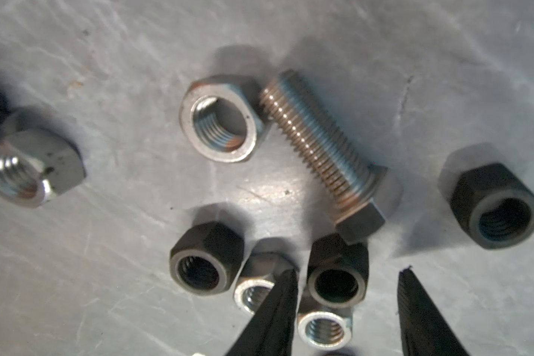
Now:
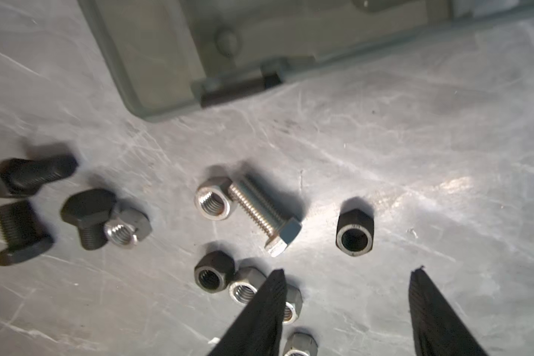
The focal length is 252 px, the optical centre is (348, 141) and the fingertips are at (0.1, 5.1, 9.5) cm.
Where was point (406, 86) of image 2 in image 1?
out of view
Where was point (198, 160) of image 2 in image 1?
[190, 33]
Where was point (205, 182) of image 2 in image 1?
[203, 82]
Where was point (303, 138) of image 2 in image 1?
[434, 1]
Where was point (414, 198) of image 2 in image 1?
out of view
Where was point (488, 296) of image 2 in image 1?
out of view
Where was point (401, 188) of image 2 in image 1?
out of view
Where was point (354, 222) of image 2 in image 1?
[513, 188]
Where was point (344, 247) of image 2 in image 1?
[480, 232]
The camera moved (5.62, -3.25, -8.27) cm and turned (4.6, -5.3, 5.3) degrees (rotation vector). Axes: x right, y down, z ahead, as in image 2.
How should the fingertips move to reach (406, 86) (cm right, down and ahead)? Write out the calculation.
In image 1: out of view, so can't triangulate
Depth ≈ 14.0 cm
Right of the camera ≈ 3.2 cm
Down from the camera ≈ -2.8 cm
From the fingertips = (right, down, depth) − fingertips = (3.2, -2.8, 14.0) − (0.1, 5.1, 9.5) = (3.1, -7.9, 4.5) cm
Between the fingers? no
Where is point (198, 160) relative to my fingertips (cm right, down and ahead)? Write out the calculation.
In image 1: (190, 33)
Lens distortion: small
Without the rotation = (190, 33) rotated by (-4.6, 5.3, -5.3) degrees = (217, 74)
Disparity in y = 74 − 160 = -86 px
Pixels from centre = 74 − 141 = -67 px
Depth = (focal length × move down − pixels from centre × move ahead) ÷ disparity = (252 × (-3.25) − (-67) × (-8.27)) ÷ (-86) = (-819 − 554.09) ÷ (-86) = -1373.09 ÷ (-86) = 16.0 cm
Right of the camera = (x − centre x) × depth ÷ focal length = (198 − 348) × 16.0 ÷ 252 = -9.5 cm
Down from the camera = (y − centre y) × depth ÷ focal length = (160 − 141) × 16.0 ÷ 252 = 1.2 cm
From the fingertips = (right, down, depth) − fingertips = (-9.5, 1.2, 16.0) − (0.1, 5.1, 9.5) = (-9.6, -3.9, 6.5) cm
Between the fingers? no
